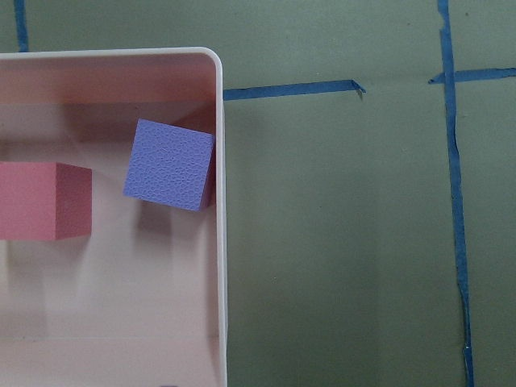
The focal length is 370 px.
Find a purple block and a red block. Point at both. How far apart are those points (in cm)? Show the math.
Purple block: pixel (171, 164), depth ~ 28.9 cm
Red block: pixel (45, 197), depth ~ 28.8 cm
Difference across the image ~ 10.0 cm
Depth difference = 28.9 - 28.8 = 0.1 cm
Distance = sqrt(difference across the image**2 + depth difference**2) = sqrt(10.0**2 + 0.1**2) = 10.0 cm
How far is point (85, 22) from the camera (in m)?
0.350
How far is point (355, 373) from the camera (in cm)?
35.0
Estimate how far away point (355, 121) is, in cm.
34.9
